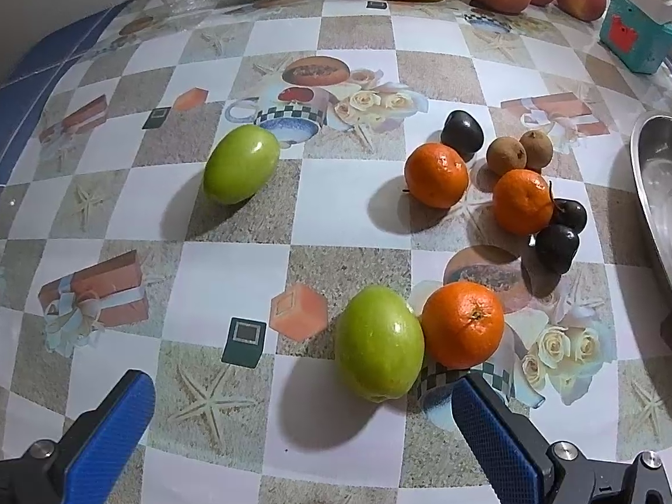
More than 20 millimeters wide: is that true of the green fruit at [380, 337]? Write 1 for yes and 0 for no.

1

